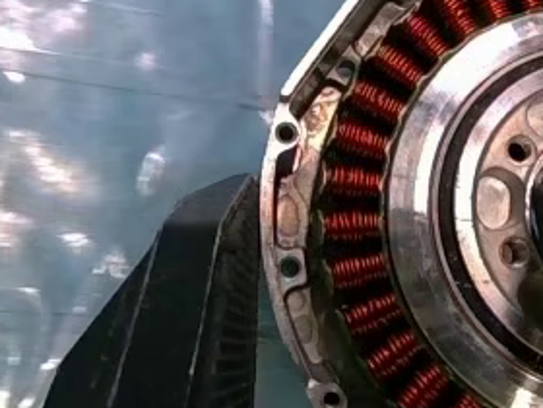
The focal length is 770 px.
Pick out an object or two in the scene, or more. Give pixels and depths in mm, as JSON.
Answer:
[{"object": "motor housing", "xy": [371, 148], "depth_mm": 109}]

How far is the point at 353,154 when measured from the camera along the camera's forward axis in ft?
0.36

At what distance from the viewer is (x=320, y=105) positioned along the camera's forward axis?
0.11 metres

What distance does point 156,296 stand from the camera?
7.5 centimetres

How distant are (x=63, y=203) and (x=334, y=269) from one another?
4.6cm

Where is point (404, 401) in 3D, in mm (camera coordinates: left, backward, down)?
(-18, -106, 26)

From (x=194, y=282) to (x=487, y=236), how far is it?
1.87 inches

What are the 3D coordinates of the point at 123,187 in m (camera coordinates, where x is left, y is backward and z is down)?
(0.024, -0.127, -0.003)

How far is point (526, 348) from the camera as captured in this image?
104 millimetres

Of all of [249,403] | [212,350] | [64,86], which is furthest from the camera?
[64,86]

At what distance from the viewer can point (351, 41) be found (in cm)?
11.2

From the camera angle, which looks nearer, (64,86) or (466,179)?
(466,179)

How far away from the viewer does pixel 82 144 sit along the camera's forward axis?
0.13 metres

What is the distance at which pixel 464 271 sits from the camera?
10.5 cm

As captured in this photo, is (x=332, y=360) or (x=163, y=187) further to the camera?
(x=163, y=187)

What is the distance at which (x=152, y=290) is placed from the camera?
2.98 inches

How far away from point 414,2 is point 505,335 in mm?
50

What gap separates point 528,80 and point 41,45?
7.8 centimetres
